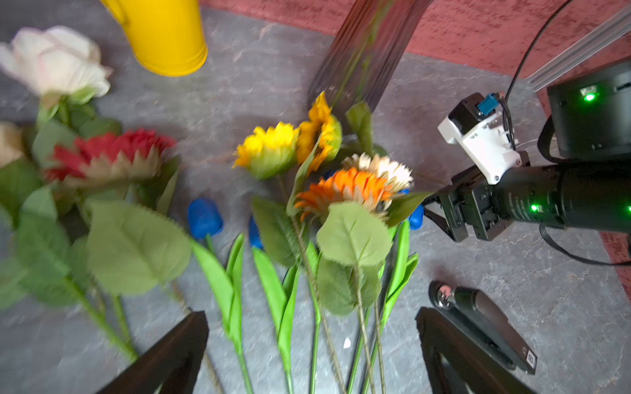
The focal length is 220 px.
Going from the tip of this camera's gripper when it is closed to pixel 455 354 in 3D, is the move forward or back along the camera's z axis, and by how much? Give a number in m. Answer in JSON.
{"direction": "back", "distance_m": 0.023}

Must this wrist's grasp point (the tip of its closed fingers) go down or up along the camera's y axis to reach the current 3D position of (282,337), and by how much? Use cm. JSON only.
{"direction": "down", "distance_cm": 8.8}

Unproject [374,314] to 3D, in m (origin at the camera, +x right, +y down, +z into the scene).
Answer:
(0.078, 0.141, 0.281)

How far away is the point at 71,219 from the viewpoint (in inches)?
8.45

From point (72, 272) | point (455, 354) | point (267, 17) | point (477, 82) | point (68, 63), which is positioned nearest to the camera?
point (455, 354)

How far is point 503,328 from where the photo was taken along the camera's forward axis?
0.267 meters

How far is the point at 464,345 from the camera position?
0.233ft

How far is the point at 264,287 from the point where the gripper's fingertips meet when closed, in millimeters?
160

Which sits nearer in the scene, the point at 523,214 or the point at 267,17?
the point at 523,214

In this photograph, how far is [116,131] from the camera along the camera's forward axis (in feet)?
0.836

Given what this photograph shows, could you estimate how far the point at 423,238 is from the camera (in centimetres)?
33.7

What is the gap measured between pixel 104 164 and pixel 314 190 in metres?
0.188

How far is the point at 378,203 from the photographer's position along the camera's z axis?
9.41 inches

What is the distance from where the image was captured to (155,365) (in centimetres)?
6.6

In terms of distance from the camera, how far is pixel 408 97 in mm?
424

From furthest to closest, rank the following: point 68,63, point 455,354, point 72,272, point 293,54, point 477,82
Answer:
point 477,82
point 293,54
point 68,63
point 72,272
point 455,354

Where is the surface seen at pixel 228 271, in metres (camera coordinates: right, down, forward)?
(-0.092, 0.077, 0.242)

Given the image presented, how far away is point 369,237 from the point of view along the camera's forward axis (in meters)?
0.219

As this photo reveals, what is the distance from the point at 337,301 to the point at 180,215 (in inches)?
7.83

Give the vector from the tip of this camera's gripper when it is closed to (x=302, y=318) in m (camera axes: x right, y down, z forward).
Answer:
(-0.012, 0.083, 0.161)

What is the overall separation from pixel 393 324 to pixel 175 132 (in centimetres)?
35.9

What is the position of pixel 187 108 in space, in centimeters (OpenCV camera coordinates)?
(-16.6, -10.8, 29.2)

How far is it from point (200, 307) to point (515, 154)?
0.380 meters

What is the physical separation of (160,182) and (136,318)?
0.417ft

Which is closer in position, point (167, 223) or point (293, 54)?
point (167, 223)

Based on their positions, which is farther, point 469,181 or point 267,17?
point 267,17

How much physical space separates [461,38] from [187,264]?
64.5cm
